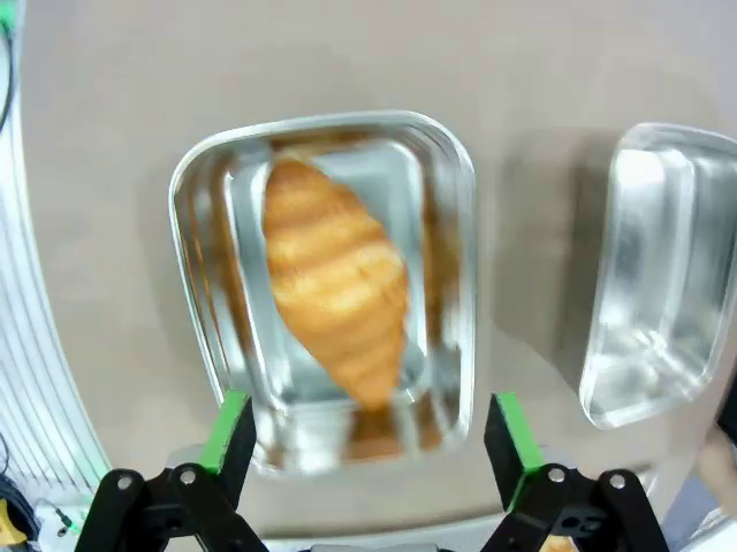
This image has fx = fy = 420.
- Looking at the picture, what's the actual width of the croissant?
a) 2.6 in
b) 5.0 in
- a)
